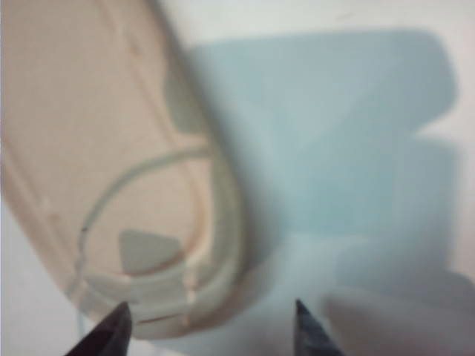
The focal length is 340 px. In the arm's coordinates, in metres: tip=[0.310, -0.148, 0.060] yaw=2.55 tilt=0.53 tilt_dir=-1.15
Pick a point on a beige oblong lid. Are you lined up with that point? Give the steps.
Beige oblong lid: pixel (121, 192)
Where the gripper would land: (258, 265)
Offset right in the picture ≈ -0.062 m
Offset up in the picture ≈ 0.019 m
Picture right, in the arm's axes = (cos(yaw), sin(yaw)) = (cos(2.55), sin(2.55)) = (-0.830, 0.558)
Picture up, in the arm's axes = (-sin(yaw), cos(yaw)) = (-0.558, -0.830)
Move = offset right * picture right + offset up * picture up = -0.062 * (-0.830, 0.558) + 0.019 * (-0.558, -0.830) = (0.041, -0.050) m
Goal = tip + move = (0.310, -0.148) + (0.041, -0.050) = (0.351, -0.198) m
Distance to move = sqrt(0.041^2 + (-0.050)^2) = 0.065 m
Lined up (within 0.02 m)? 0.065 >= 0.02, so no
